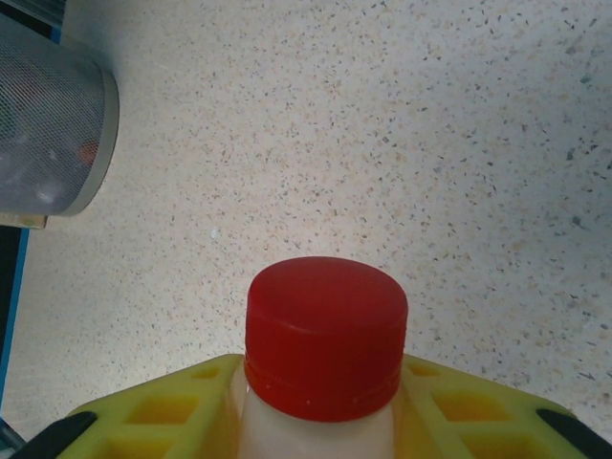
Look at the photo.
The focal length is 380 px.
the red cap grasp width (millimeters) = 30
